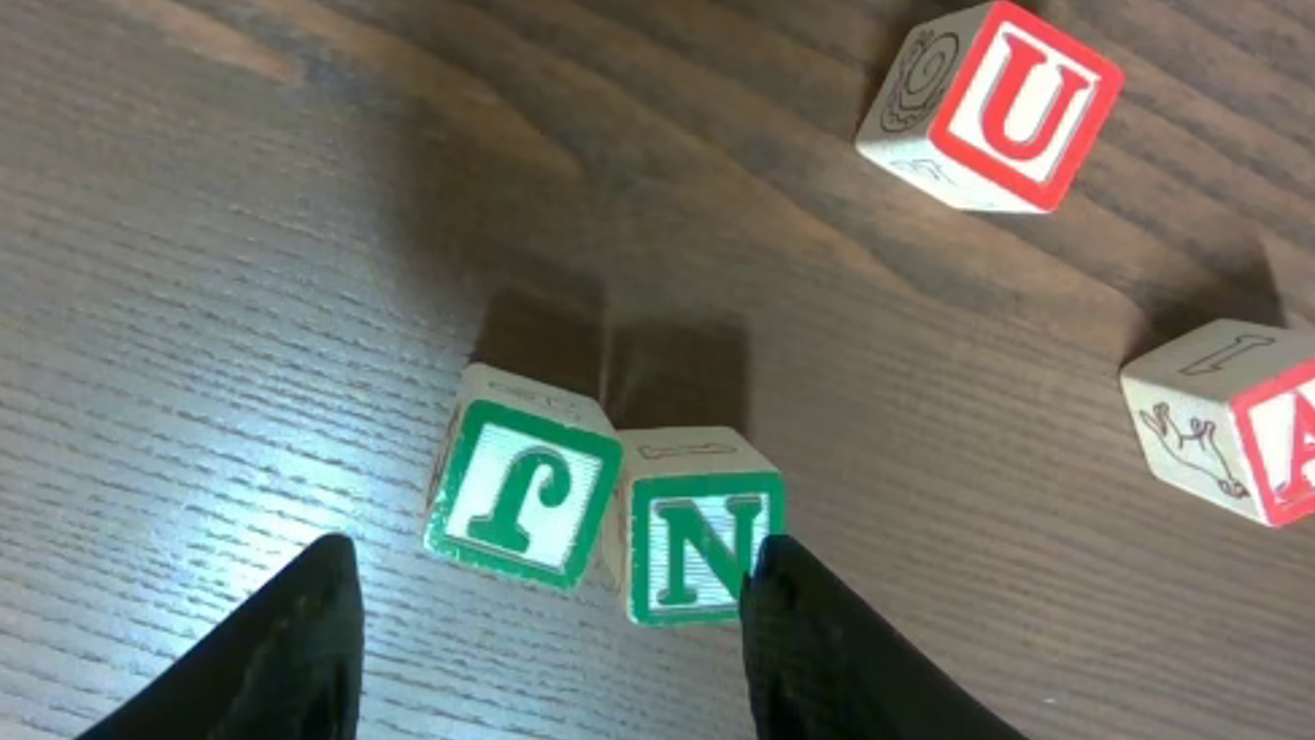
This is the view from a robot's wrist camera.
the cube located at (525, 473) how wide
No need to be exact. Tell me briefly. Side to side, the width of the cube located at (525, 473) is about 3cm.
